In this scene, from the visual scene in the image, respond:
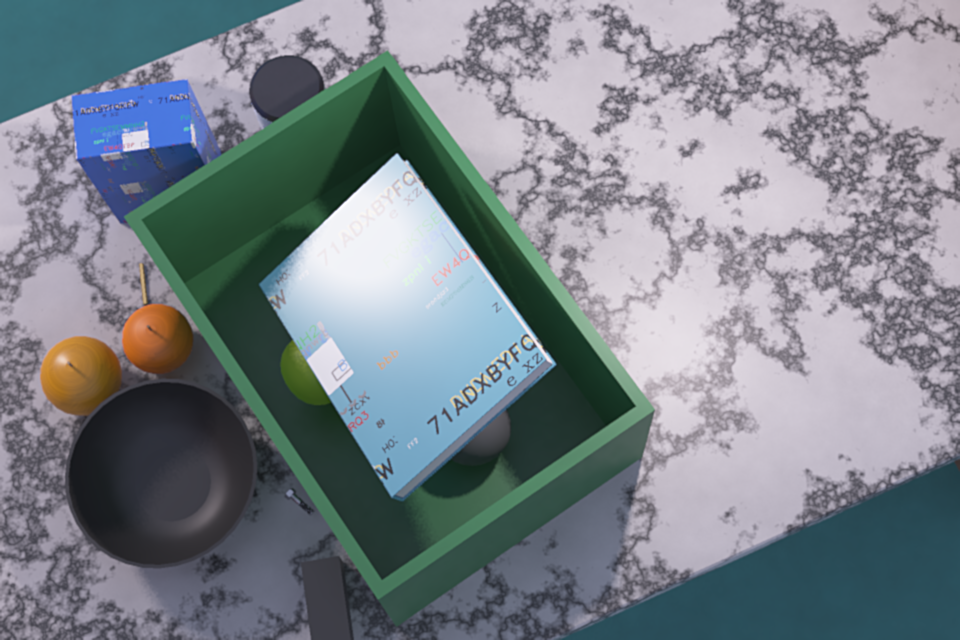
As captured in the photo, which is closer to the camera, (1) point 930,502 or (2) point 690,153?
(2) point 690,153

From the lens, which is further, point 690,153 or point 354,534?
point 690,153

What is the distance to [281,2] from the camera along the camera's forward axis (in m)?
2.507

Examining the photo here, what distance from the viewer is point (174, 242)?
1443 millimetres

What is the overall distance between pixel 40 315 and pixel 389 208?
369 mm

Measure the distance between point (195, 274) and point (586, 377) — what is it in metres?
0.377

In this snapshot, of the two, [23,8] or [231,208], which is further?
[23,8]

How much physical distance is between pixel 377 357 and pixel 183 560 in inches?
9.67

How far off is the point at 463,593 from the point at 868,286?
45.6 centimetres

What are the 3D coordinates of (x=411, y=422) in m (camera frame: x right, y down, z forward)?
(-0.054, 0.080, 1.310)

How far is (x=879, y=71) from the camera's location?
5.149 feet

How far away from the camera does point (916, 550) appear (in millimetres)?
2231

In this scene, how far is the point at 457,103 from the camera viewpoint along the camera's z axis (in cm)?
157.5

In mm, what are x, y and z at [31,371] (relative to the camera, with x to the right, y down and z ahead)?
(-406, 47, 1511)

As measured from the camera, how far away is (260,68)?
145.9cm

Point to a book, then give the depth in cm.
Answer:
[404,328], 133.9 cm

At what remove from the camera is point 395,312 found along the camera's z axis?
134.7 centimetres

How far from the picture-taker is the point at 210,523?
145.2 centimetres

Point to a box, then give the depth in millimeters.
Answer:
(140, 141), 1405 millimeters
